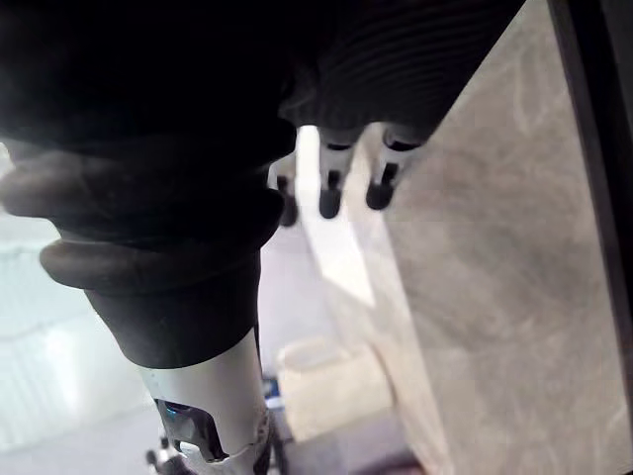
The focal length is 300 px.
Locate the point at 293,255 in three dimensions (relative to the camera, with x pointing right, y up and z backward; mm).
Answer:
(-33, -12, -672)

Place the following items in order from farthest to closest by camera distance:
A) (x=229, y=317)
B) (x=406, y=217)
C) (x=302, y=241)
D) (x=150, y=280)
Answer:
(x=302, y=241) > (x=406, y=217) > (x=229, y=317) > (x=150, y=280)

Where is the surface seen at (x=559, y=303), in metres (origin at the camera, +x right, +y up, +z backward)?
(0.189, -0.039, -0.223)

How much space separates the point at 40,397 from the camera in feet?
2.334

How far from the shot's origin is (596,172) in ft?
0.708

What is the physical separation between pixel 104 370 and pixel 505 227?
0.861 m

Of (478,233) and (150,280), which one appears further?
(478,233)

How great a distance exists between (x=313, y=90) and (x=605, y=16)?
0.281 m

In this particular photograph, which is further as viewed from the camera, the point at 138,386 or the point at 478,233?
the point at 138,386

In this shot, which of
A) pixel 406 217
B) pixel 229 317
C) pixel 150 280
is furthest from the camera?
pixel 406 217

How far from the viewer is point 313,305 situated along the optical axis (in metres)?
0.685

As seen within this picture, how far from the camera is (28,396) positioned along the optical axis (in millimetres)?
710

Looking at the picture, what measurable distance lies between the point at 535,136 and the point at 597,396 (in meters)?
0.212

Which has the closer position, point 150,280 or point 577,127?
point 150,280

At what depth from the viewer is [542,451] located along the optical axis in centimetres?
23.4

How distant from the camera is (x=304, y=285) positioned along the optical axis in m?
0.680

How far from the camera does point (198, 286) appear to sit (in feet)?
0.243

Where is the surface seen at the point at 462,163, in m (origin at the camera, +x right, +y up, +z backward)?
(0.107, 0.060, -0.206)

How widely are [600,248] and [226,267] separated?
0.926ft

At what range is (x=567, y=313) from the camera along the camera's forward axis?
22.4cm

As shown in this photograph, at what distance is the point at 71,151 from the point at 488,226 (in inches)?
9.18

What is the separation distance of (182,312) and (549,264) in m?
0.254

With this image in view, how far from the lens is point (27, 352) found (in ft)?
2.312
